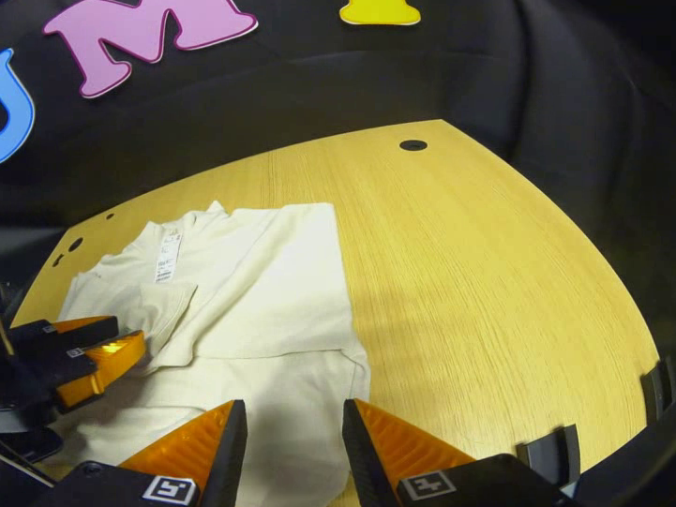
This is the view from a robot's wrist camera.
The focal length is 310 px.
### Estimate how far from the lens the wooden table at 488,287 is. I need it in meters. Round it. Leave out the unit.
0.29

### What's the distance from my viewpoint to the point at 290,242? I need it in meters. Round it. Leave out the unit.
0.38

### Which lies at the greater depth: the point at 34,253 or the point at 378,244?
point at 34,253

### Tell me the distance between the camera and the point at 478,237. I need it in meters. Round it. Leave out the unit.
0.35

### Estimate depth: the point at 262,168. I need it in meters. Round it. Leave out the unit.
0.61

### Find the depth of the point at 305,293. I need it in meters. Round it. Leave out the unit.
0.32

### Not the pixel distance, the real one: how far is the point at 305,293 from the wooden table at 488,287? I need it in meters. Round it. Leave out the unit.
0.20

